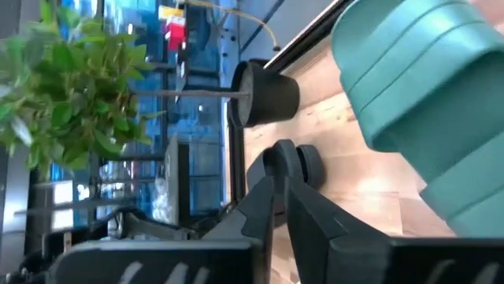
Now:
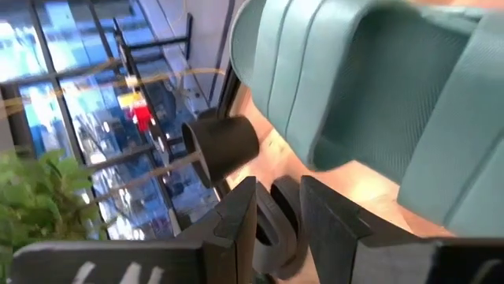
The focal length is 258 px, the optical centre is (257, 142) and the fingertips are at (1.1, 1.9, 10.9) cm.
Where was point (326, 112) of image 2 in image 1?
[413, 106]
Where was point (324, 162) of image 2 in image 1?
[379, 144]
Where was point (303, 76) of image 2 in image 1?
[407, 74]
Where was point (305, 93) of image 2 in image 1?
[402, 87]
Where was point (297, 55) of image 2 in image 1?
[412, 55]
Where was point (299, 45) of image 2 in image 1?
[418, 49]
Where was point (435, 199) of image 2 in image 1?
[453, 200]
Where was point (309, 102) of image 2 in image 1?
[400, 94]
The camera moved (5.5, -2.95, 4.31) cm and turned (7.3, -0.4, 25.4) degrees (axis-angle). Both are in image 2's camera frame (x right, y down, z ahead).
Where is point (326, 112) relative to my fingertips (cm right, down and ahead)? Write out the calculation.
Match in image 1: (413, 106)
Lens distortion: small
Corrected for the turn = (413, 106) rotated by (-7.3, 0.4, -25.4) degrees = (389, 76)
Disparity in x = 389 - 326 = 63 px
Pixels from centre = 389 - 257 = 132 px
Depth = (focal length * move right - pixels from centre * move ahead) / disparity = (258 * 5.5 - 132 * 4.31) / 63 = (1419 - 568.92) / 63 = 850.08 / 63 = 13.5 cm
Right of the camera = (x - centre x) * depth / focal length = (326 - 257) * 13.5 / 258 = 3.6 cm
Down from the camera = (y - centre y) * depth / focal length = (112 - 142) * 13.5 / 258 = -1.6 cm
Offset = (right, down, depth) - fingertips = (3.6, -1.6, 13.5) - (1.1, 1.9, 10.9) = (2.5, -3.5, 2.6) cm
Would closing now pinch that exact spot? no
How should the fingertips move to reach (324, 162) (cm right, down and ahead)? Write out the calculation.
Match in image 1: (379, 144)
Lens distortion: small
Corrected for the turn = (379, 144) rotated by (-7.3, 0.4, -25.4) degrees = (377, 123)
Disparity in x = 377 - 324 = 53 px
Pixels from centre = 377 - 257 = 120 px
Depth = (focal length * move right - pixels from centre * move ahead) / disparity = (258 * 5.5 - 120 * 4.31) / 53 = (1419 - 517.2) / 53 = 901.8 / 53 = 17.0 cm
Right of the camera = (x - centre x) * depth / focal length = (324 - 257) * 17.0 / 258 = 4.4 cm
Down from the camera = (y - centre y) * depth / focal length = (162 - 142) * 17.0 / 258 = 1.3 cm
Offset = (right, down, depth) - fingertips = (4.4, 1.3, 17.0) - (1.1, 1.9, 10.9) = (3.3, -0.6, 6.1) cm
Would closing now pinch that exact spot? no
